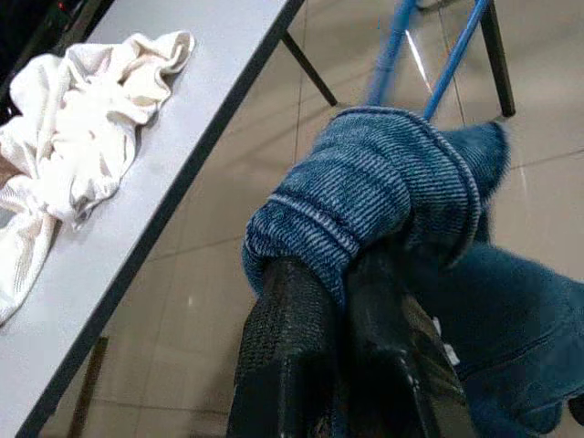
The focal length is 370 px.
Prompt: distance from camera to the spot at pixel (84, 282) (mm)?
Response: About 332 mm.

Prompt: What depth does the camera see the spot at pixel (32, 310) at (mm)?
Response: About 366 mm.

Prompt: Tell me whether the spot at pixel (182, 77) is closer to the camera than the spot at pixel (392, 184).
Response: No.

Prompt: Let me know the depth of the spot at pixel (255, 233). Give it in mm.
Response: About 84 mm.

